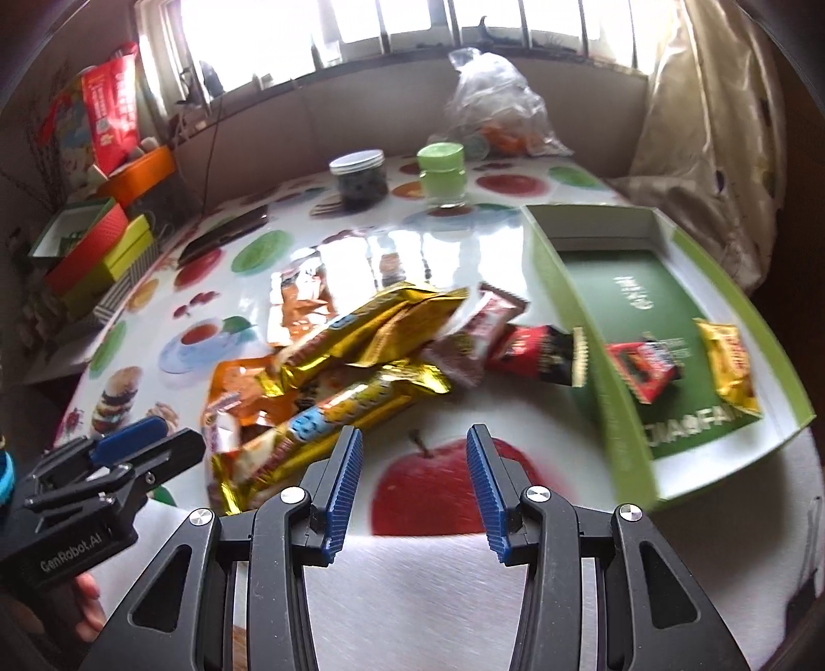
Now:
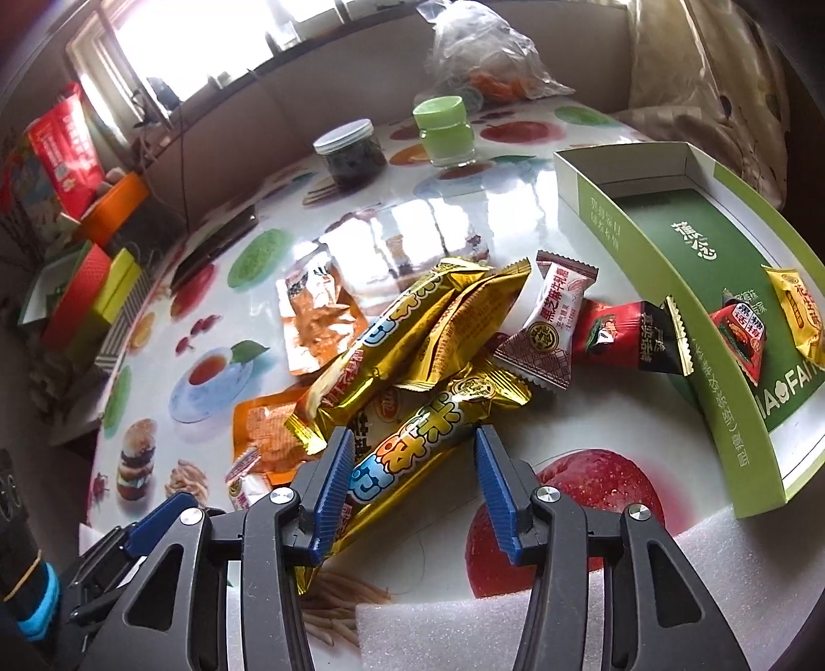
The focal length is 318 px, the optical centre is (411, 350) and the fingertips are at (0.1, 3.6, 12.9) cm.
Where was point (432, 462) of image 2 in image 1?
[361, 419]
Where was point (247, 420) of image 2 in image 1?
[224, 375]
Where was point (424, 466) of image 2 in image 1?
[355, 421]
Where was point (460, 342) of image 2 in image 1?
[400, 339]
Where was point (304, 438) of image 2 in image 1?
[267, 388]
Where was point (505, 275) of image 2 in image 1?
[446, 296]
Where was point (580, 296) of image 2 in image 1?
[504, 319]
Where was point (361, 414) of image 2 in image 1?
[314, 381]
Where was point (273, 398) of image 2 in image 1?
[249, 361]
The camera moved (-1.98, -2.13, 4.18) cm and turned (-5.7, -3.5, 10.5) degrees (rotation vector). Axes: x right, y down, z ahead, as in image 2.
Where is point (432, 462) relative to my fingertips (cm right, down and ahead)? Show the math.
In image 1: (361, 419)
Lens distortion: small
With the camera's turn undone = (361, 419) rotated by (5.7, 3.5, -10.5) degrees = (392, 392)
Shift in y = 392 − 462 = -70 px
Pixels from centre = 392 − 350 = 42 px
Depth = (focal length × move down − pixels from centre × move ahead) / shift = (318 × (-2.13) − 42 × 4.18) / (-70) = (-677.34 − 175.56) / (-70) = -852.9 / (-70) = 12.2 cm
Right of the camera ≈ 0.8 cm
Down from the camera ≈ 4.5 cm
From the fingertips = (right, down, depth) − fingertips = (0.8, 4.5, 12.2) − (0.1, 3.6, 12.9) = (0.7, 0.9, -0.7) cm
Between the fingers? yes
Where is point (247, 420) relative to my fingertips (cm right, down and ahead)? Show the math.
In image 1: (224, 375)
Lens distortion: large, but it has little effect on this depth
With the camera's turn undone = (224, 375) rotated by (5.7, 3.5, -10.5) degrees = (255, 374)
Shift in y = 374 − 420 = -46 px
Pixels from centre = 374 − 350 = 24 px
Depth = (focal length × move down − pixels from centre × move ahead) / shift = (318 × (-2.13) − 24 × 4.18) / (-46) = (-677.34 − 100.32) / (-46) = -777.66 / (-46) = 16.9 cm
Right of the camera ≈ -9.8 cm
Down from the camera ≈ 4.2 cm
From the fingertips = (right, down, depth) − fingertips = (-9.8, 4.2, 16.9) − (0.1, 3.6, 12.9) = (-9.9, 0.6, 4.0) cm
Between the fingers? no
